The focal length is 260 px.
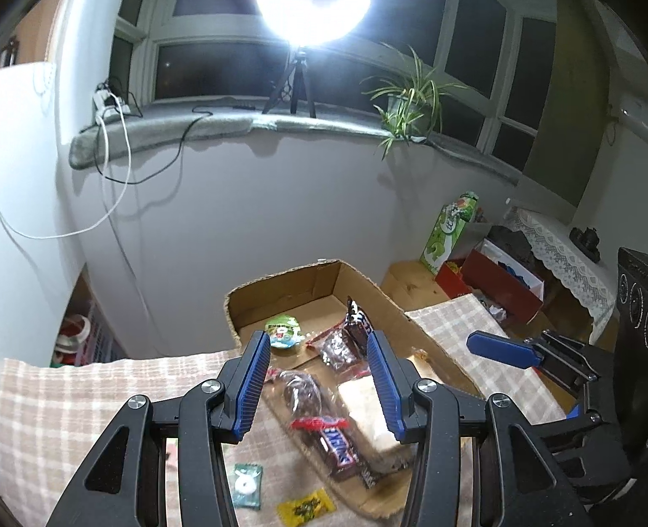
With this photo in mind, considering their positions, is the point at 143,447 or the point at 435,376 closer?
the point at 143,447

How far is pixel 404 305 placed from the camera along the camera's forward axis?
31.76 inches

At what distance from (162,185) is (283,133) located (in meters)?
0.282

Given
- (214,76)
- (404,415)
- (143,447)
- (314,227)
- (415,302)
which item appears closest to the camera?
(143,447)

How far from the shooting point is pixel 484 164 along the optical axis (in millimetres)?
757

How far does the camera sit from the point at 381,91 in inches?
22.63

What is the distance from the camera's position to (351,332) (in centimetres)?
26.5

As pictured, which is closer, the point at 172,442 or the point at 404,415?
the point at 404,415

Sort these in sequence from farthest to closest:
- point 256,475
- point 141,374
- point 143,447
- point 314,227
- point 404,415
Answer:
point 314,227 → point 141,374 → point 256,475 → point 404,415 → point 143,447

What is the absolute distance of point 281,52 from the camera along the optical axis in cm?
91.6

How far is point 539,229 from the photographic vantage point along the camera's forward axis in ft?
2.825

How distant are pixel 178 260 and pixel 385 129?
0.645m

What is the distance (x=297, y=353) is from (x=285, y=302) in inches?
2.76

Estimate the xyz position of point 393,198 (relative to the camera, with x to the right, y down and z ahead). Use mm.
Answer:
(201, -189, 714)

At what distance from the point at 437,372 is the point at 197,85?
4.398 ft

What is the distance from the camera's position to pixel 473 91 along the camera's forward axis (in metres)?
1.299

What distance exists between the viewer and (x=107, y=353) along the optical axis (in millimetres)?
554

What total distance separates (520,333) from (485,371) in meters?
0.594

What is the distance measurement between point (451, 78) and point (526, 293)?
143.5cm

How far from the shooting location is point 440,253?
0.845 metres

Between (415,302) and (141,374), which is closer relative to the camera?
(141,374)

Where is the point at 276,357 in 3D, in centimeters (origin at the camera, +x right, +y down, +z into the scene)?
(-5.2, 10.1, 26.4)

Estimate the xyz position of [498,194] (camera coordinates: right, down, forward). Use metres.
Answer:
(0.741, -0.295, 0.889)
